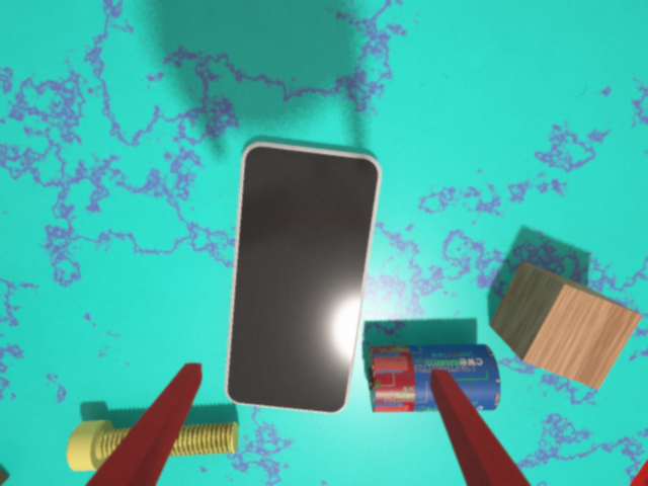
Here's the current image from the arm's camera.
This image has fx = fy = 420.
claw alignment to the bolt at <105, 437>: 12 cm left, then 10 cm down
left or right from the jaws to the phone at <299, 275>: Left
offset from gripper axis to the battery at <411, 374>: 4 cm right, then 5 cm down
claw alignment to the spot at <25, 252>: 15 cm left, then 0 cm up
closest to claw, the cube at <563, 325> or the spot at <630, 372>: The cube at <563, 325>
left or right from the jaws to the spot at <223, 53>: Left
